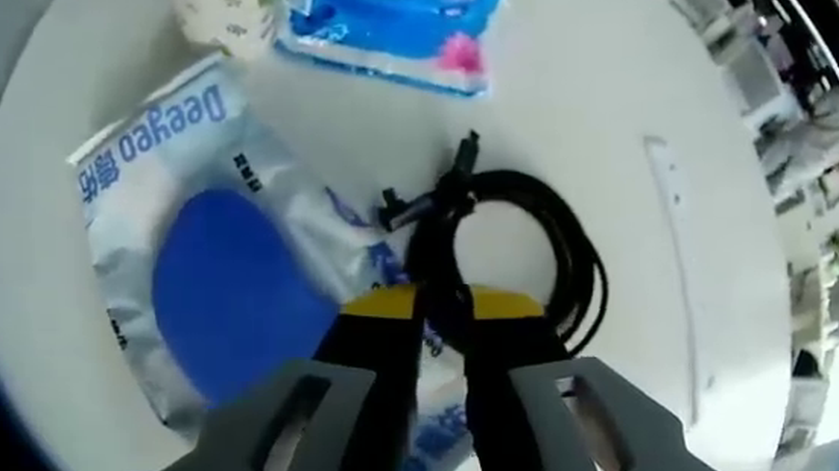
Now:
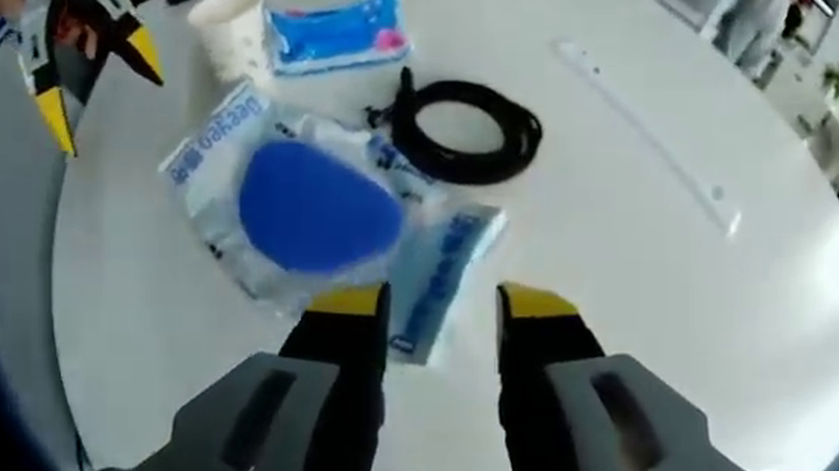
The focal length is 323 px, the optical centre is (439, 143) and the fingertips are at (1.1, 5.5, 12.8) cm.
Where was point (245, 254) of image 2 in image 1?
[154, 356]
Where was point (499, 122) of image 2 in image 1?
[557, 256]
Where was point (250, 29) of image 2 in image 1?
out of view
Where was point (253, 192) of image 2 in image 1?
[173, 262]
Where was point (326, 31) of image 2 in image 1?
[377, 3]
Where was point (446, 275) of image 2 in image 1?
out of view
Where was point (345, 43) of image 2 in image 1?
[398, 35]
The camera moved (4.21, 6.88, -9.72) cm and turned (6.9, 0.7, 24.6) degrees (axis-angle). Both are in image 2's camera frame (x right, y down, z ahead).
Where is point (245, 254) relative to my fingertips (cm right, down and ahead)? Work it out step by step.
In image 1: (154, 356)
Lens distortion: too large to triangulate
Depth ≈ 14.8 cm
Right of the camera ≈ -10.7 cm
Down from the camera ≈ 6.1 cm
Offset = (right, down, depth) - fingertips = (-10.7, 6.1, 14.8) - (1.1, 5.5, 12.8) = (-11.8, 0.6, 2.0) cm
Is that point where the fingertips would close? no
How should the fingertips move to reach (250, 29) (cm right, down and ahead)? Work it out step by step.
In image 1: out of view, so can't triangulate
Depth ≈ 19.5 cm
Right of the camera ≈ -13.8 cm
Down from the camera ≈ -8.3 cm
Offset = (right, down, depth) - fingertips = (-13.8, -8.3, 19.5) - (1.1, 5.5, 12.8) = (-14.9, -13.8, 6.7) cm
Is that point where the fingertips would close? no
